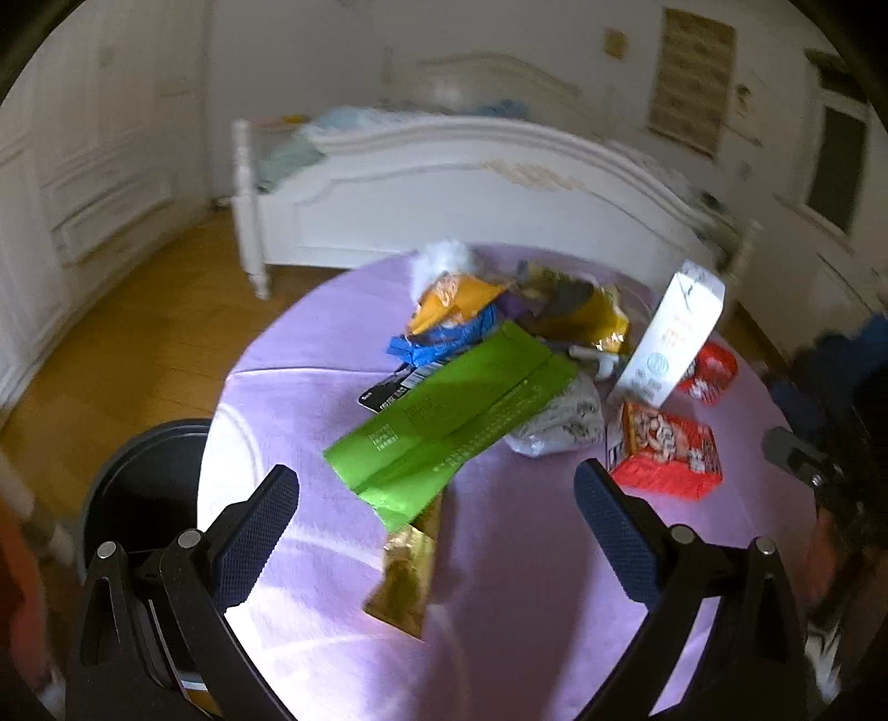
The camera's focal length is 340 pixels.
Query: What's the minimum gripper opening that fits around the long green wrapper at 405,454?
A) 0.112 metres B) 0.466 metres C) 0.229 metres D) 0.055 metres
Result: D
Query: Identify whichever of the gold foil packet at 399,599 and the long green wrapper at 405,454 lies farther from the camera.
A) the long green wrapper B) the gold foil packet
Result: A
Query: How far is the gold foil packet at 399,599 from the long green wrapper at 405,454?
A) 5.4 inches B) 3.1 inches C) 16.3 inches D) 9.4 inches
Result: B
